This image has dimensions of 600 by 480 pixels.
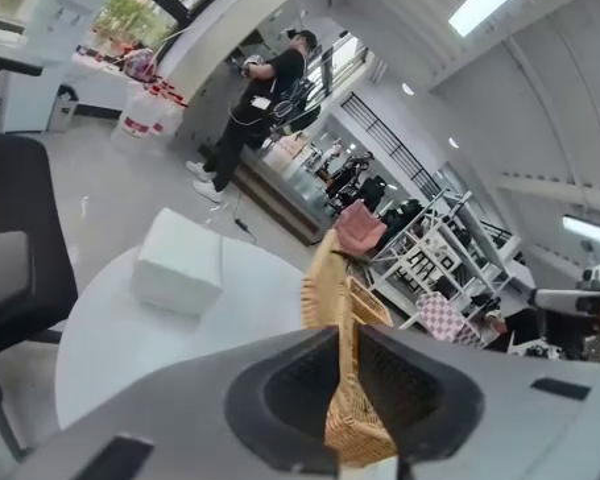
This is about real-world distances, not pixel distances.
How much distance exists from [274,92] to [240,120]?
0.347 m

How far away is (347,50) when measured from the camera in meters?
4.090

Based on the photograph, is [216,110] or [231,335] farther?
[216,110]

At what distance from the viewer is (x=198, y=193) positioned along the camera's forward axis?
1.676 metres

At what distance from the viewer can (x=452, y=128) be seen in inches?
87.66

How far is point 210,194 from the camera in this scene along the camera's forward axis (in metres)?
1.724

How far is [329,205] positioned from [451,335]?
9.597 ft

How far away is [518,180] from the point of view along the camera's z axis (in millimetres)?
1786

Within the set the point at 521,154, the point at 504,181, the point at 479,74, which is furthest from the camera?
the point at 504,181

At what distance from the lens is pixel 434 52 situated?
4.908 feet

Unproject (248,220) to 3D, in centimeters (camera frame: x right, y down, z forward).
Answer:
(-50.5, -18.3, 197.2)

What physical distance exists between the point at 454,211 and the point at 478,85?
1.698 m

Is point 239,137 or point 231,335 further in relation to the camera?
point 239,137

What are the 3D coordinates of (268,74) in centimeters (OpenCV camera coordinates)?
(-29.2, -121.0, 123.1)

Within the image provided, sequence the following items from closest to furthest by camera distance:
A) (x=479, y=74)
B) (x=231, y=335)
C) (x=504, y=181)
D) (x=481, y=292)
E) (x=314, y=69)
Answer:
(x=231, y=335), (x=479, y=74), (x=504, y=181), (x=481, y=292), (x=314, y=69)

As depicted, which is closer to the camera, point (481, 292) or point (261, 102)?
point (261, 102)

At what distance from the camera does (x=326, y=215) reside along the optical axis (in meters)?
3.401

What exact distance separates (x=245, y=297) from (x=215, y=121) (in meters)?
2.434

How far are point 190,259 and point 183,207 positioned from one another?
143.3 centimetres

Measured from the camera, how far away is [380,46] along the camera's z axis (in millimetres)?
1973

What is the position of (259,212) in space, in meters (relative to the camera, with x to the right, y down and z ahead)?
(-0.464, -0.300, 2.264)

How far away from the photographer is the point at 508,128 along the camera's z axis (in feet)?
4.659

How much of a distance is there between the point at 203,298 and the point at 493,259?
4.130m
